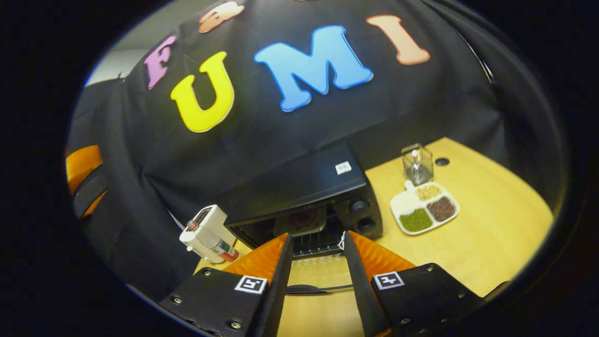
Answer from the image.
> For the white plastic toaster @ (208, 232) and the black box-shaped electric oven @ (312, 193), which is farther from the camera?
white plastic toaster
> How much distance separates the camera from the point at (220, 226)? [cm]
51.8
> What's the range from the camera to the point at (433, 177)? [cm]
39.8
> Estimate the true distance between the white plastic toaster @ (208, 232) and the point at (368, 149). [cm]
63.5
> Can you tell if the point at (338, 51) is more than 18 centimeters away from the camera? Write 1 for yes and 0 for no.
1
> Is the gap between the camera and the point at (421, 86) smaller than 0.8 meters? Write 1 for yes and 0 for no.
1
